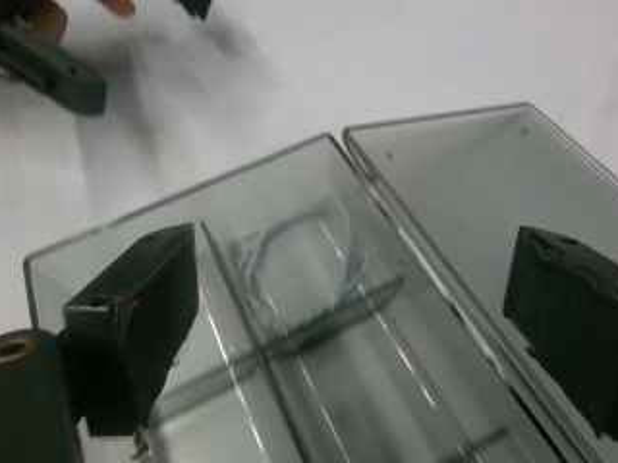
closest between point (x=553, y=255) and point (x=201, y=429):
Point (x=553, y=255).
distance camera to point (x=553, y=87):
9.4 in.
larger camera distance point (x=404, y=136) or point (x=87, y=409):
Point (x=404, y=136).
